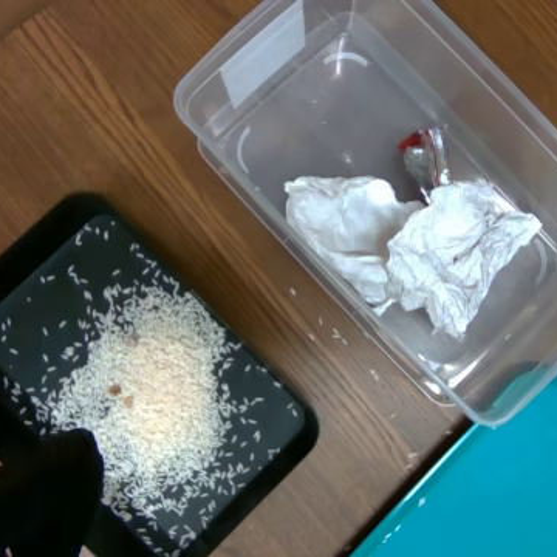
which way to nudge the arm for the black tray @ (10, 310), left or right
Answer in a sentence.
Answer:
The lateral correction needed for the black tray @ (10, 310) is to the left.
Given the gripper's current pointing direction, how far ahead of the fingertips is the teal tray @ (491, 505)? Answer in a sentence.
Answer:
Depth-wise, along the approach, the teal tray @ (491, 505) lies in front of the fingers by 23.0 centimetres.
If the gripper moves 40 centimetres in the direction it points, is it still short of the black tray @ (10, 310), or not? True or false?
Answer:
false
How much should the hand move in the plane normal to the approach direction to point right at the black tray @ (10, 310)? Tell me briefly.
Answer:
Go 27.1 centimetres left and 12.8 centimetres down.
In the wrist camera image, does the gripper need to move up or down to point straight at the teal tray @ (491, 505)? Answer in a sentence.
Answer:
From the wrist cam's viewpoint, getting the tool on the teal tray @ (491, 505) means going down.
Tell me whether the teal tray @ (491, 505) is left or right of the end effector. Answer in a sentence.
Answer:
In the photo, the teal tray @ (491, 505) is found to the right of the gripper.
